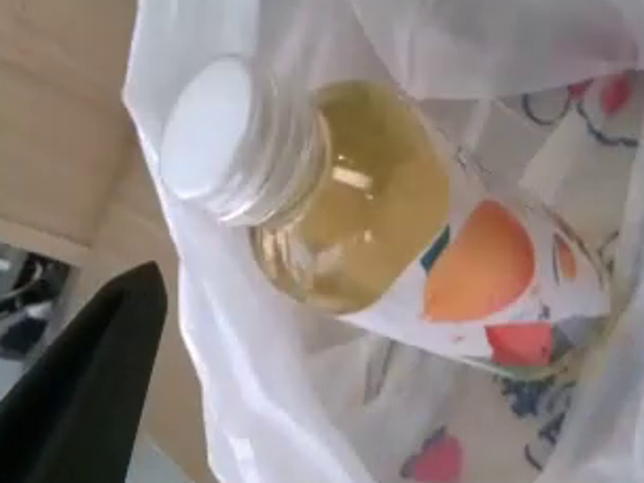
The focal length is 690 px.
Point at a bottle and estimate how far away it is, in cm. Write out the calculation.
Pixel: (397, 244)
Endpoints: (315, 307), (444, 141)
Size in pixels = sqrt((444 - 315)**2 + (307 - 141)**2) = 210 px
Actual size ~ 5.8 cm
Depth = focal length * actual size / size in pixels = 690 * 5.8 / 210 = 19.1 cm
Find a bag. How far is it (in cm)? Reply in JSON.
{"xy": [439, 479], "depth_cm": 30.2}
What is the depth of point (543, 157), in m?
0.31
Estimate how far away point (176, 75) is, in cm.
25.5
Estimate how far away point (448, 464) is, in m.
0.30
